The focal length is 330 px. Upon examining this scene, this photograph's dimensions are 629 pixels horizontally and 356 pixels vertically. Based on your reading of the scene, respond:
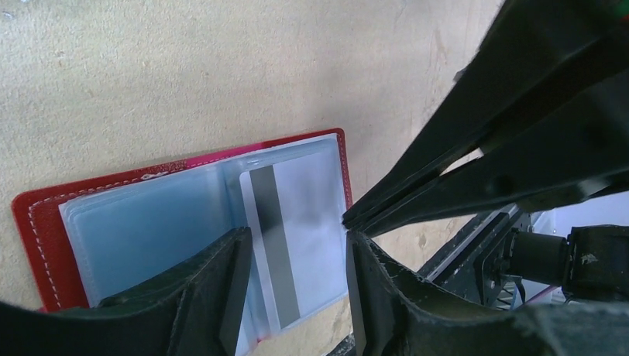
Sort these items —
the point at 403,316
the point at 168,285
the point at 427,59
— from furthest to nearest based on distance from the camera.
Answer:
the point at 427,59
the point at 168,285
the point at 403,316

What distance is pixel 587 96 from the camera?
81mm

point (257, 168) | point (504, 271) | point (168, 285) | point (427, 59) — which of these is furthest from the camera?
point (504, 271)

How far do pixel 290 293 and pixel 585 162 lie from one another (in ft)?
0.452

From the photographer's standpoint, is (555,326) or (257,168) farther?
(257,168)

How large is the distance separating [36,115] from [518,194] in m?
0.163

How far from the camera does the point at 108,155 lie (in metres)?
0.127

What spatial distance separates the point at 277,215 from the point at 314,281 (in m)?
0.047

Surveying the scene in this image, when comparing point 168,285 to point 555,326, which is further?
point 168,285

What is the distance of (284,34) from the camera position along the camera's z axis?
0.181 metres

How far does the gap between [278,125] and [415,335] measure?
0.475 feet

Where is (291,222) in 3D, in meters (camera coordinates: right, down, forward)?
(-0.012, 0.023, 0.171)

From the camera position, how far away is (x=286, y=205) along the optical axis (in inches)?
6.63

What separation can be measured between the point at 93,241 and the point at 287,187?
8.5 cm

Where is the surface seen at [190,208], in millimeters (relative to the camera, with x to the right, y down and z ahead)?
(-53, 13, 140)

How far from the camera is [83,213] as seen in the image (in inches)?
4.35

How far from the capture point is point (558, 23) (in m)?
0.082

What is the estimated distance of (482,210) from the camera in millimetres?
130

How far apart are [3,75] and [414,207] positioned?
0.492 feet

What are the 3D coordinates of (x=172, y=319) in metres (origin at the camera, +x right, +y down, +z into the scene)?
(-0.028, 0.028, 0.065)

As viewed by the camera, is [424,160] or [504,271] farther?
[504,271]

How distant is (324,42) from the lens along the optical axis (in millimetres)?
203

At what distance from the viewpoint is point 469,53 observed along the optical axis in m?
0.350
